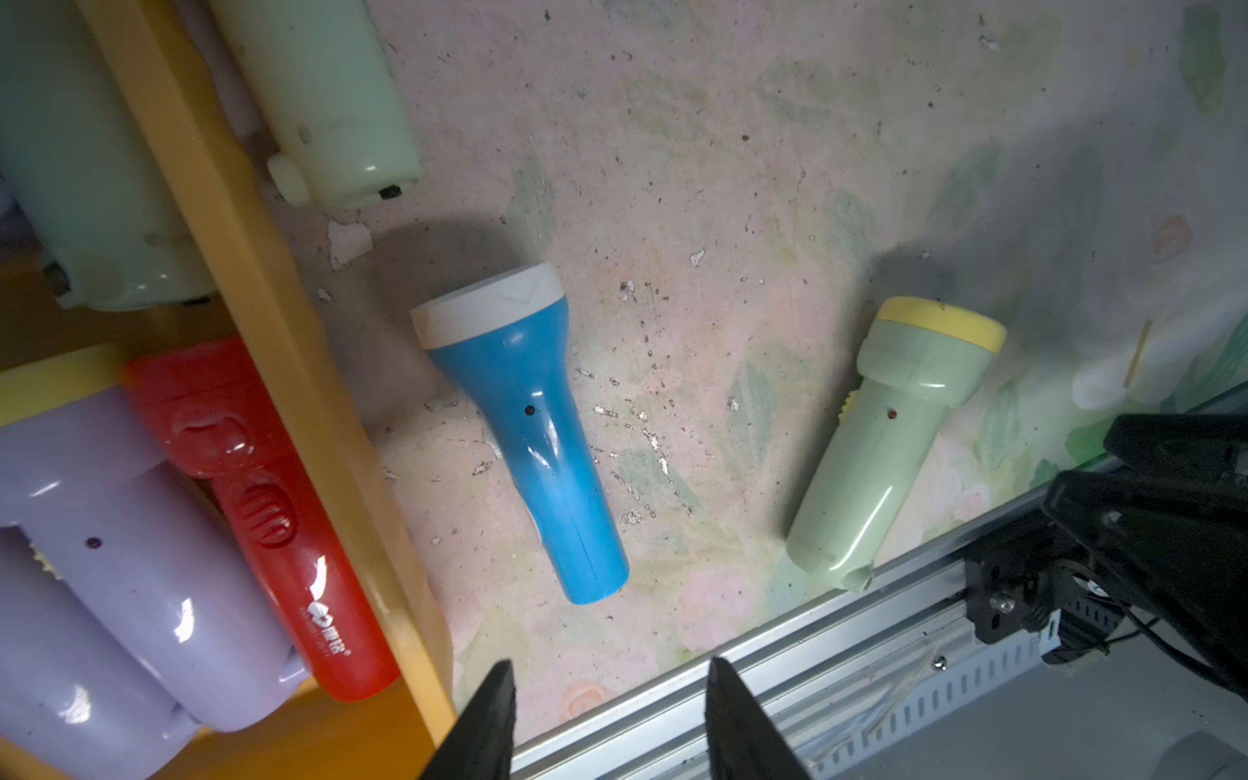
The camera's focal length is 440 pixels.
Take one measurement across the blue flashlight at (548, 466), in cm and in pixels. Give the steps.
Physical span ≈ 11.3 cm
Endpoints: (479, 282), (598, 600)
Span in the image = √((598 − 479)² + (600 − 282)²) = 340 px
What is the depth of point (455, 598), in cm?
19.2
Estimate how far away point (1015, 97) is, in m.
0.192
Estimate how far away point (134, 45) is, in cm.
7.5
